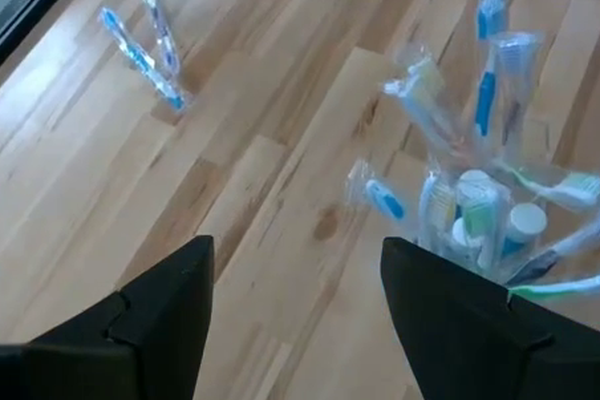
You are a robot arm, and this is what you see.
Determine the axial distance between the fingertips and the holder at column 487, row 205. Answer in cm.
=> 9.8 cm
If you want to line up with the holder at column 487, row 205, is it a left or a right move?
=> right
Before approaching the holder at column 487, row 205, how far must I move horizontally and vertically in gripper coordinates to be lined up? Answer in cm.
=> right: 10.3 cm; down: 2.7 cm
